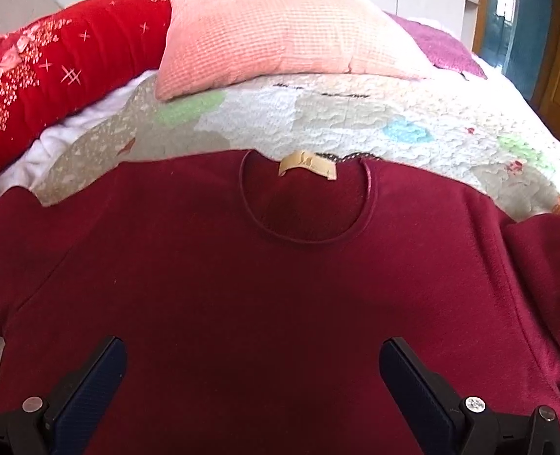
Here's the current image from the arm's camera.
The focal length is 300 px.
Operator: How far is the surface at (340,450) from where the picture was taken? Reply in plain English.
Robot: 106 millimetres or so.
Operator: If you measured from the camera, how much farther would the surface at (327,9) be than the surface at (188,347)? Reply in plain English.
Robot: The gap is 196 millimetres.
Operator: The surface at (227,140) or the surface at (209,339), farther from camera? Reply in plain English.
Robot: The surface at (227,140) is the more distant one.
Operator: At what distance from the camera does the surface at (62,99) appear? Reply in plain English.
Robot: Close to 343 millimetres.
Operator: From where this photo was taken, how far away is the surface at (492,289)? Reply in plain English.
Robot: Estimated at 164 millimetres.
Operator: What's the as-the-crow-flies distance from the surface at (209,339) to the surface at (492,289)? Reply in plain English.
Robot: They're about 183 millimetres apart.
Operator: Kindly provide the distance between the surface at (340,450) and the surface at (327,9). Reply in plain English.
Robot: ~469 millimetres
